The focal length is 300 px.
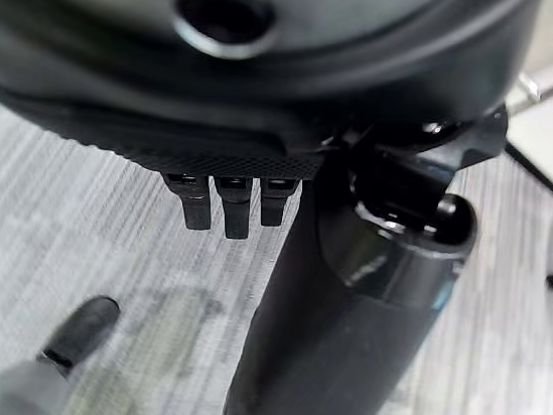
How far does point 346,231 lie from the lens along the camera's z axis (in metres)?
0.069

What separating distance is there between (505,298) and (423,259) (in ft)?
4.184

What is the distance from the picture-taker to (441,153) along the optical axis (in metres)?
0.065

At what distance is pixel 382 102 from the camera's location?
0.185 feet

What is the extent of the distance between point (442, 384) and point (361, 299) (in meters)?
1.030

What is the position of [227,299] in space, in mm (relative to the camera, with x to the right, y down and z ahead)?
(-108, 202, 654)

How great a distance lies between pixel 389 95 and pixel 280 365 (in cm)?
7.5

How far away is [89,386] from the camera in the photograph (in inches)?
20.26

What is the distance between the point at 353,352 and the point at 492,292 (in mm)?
1215

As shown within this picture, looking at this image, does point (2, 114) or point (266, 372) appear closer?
point (266, 372)

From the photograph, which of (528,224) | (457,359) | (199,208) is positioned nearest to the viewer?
(199,208)

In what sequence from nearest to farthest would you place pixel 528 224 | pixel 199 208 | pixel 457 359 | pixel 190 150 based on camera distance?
1. pixel 190 150
2. pixel 199 208
3. pixel 457 359
4. pixel 528 224

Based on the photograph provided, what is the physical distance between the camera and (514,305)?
1052mm

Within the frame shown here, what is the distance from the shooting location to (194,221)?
0.528ft

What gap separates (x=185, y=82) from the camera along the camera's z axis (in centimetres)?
5.5

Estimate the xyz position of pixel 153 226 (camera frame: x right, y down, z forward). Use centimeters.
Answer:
(-25.5, 3.9, 63.1)

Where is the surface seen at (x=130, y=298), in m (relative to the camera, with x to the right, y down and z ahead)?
(-0.283, 0.177, 0.579)

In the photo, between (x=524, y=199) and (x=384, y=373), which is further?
(x=524, y=199)

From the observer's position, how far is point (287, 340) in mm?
83

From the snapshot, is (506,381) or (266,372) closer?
(266,372)

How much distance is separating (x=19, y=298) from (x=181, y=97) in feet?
2.119

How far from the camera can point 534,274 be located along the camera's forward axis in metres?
1.133

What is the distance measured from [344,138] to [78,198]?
2.149 ft
